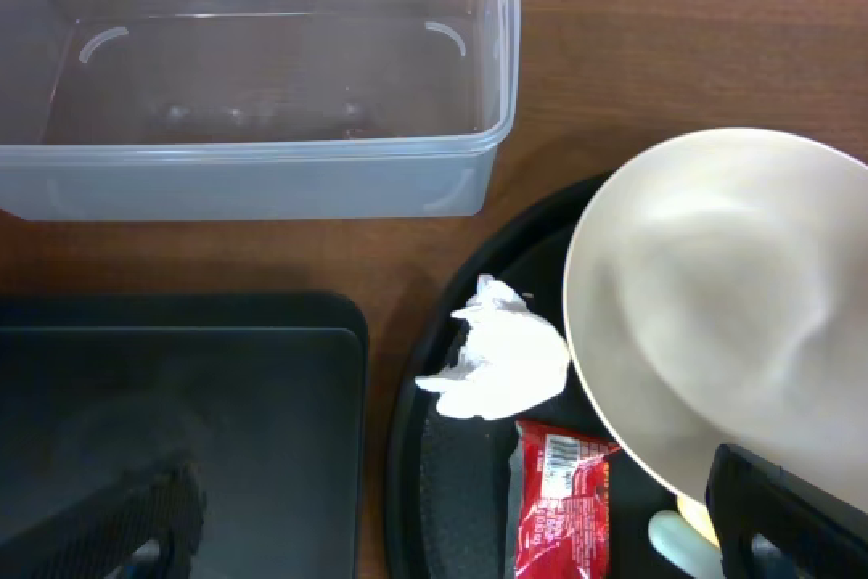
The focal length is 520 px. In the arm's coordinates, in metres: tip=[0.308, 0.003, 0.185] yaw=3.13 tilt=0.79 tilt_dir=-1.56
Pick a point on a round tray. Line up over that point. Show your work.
Round tray: pixel (446, 492)
Spot straight below the gripper: (464, 475)
Gap right in the image ≈ -0.010 m
Gap up in the image ≈ -0.009 m
Image right, in the arm's axes = (cos(yaw), sin(yaw)) = (cos(3.13), sin(3.13)) = (-1.000, 0.012)
Image up, in the arm's axes = (-sin(yaw), cos(yaw)) = (-0.012, -1.000)
Move = gap right · image right + gap up · image up = -0.010 · (-1.000, 0.012) + (-0.009) · (-0.012, -1.000) = (0.010, 0.009) m
New position = tip + move = (0.308, 0.003) + (0.010, 0.009) = (0.318, 0.012) m
Distance to move = √(0.010² + 0.009²) = 0.013 m
Lined up before moving (within 0.02 m)? 0.013 < 0.02, so yes
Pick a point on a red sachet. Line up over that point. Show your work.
Red sachet: pixel (560, 467)
Spot straight below the gripper: (464, 475)
Gap right in the image ≈ 0.048 m
Gap up in the image ≈ 0.004 m
Image right, in the arm's axes = (cos(yaw), sin(yaw)) = (cos(3.13), sin(3.13)) = (-1.000, 0.012)
Image up, in the arm's axes = (-sin(yaw), cos(yaw)) = (-0.012, -1.000)
Move = gap right · image right + gap up · image up = 0.048 · (-1.000, 0.012) + 0.004 · (-0.012, -1.000) = (-0.048, -0.003) m
New position = tip + move = (0.308, 0.003) + (-0.048, -0.003) = (0.260, 0.000) m
Distance to move = √((-0.048)² + (-0.003)²) = 0.048 m
Lined up before moving (within 0.02 m)? 0.048 ≥ 0.02, so no
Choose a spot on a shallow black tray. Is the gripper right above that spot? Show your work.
Shallow black tray: pixel (98, 383)
Spot straight below the gripper: (464, 475)
Gap right in the image ≈ -0.209 m
Gap up in the image ≈ 0.048 m
Image right, in the arm's axes = (cos(yaw), sin(yaw)) = (cos(3.13), sin(3.13)) = (-1.000, 0.012)
Image up, in the arm's axes = (-sin(yaw), cos(yaw)) = (-0.012, -1.000)
Move = gap right · image right + gap up · image up = -0.209 · (-1.000, 0.012) + 0.048 · (-0.012, -1.000) = (0.208, -0.051) m
New position = tip + move = (0.308, 0.003) + (0.208, -0.051) = (0.516, -0.048) m
Distance to move = √(0.208² + (-0.051)²) = 0.214 m
Lined up (within 0.02 m)? 0.214 ≥ 0.02, so no
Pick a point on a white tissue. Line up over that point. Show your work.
White tissue: pixel (510, 372)
Spot straight below the gripper: (464, 475)
Gap right in the image ≈ 0.022 m
Gap up in the image ≈ 0.048 m
Image right, in the arm's axes = (cos(yaw), sin(yaw)) = (cos(3.13), sin(3.13)) = (-1.000, 0.012)
Image up, in the arm's axes = (-sin(yaw), cos(yaw)) = (-0.012, -1.000)
Move = gap right · image right + gap up · image up = 0.022 · (-1.000, 0.012) + 0.048 · (-0.012, -1.000) = (-0.023, -0.048) m
New position = tip + move = (0.308, 0.003) + (-0.023, -0.048) = (0.285, -0.045) m
Distance to move = √((-0.023)² + (-0.048)²) = 0.053 m
Lined up before moving (within 0.02 m)? 0.053 ≥ 0.02, so no
